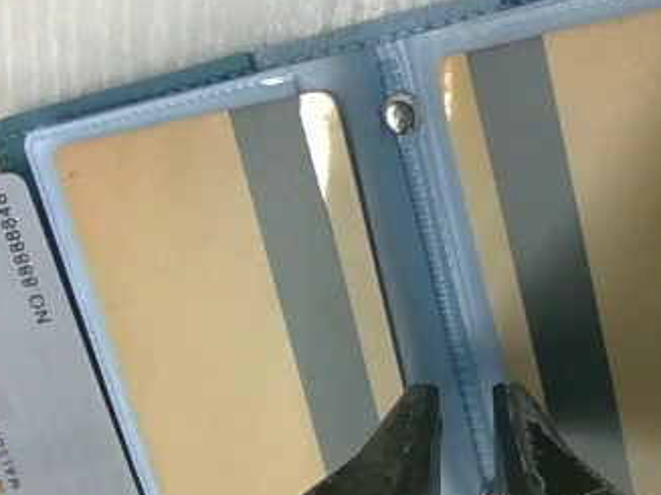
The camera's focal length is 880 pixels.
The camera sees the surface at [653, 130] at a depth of 12.8 centimetres.
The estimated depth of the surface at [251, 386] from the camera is 16.0 centimetres.
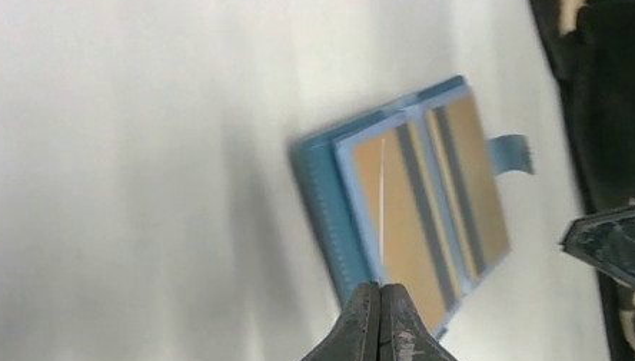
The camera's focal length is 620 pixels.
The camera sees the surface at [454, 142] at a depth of 29.9 centimetres.
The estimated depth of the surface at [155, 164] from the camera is 17.7 centimetres.
